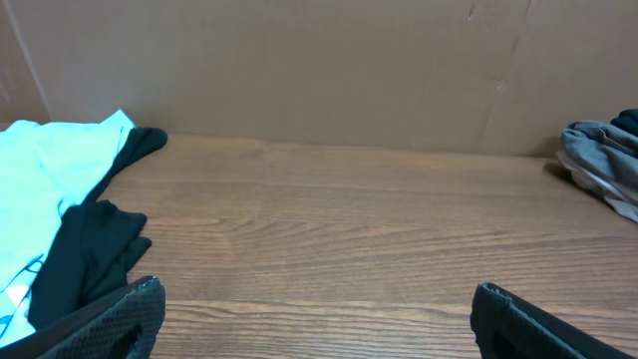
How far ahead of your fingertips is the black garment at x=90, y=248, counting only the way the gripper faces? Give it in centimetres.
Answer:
about 16.7 centimetres
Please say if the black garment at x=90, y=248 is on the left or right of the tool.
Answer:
left
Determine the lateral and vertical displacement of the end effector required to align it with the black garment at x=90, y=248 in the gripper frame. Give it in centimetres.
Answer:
21.2 centimetres left and 11.5 centimetres down
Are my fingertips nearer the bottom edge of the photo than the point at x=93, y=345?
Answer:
no
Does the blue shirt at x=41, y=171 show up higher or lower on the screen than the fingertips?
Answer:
higher
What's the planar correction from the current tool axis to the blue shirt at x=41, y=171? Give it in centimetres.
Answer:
33.6 centimetres left and 8.8 centimetres down
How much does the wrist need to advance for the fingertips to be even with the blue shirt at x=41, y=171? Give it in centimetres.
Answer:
about 28.0 centimetres
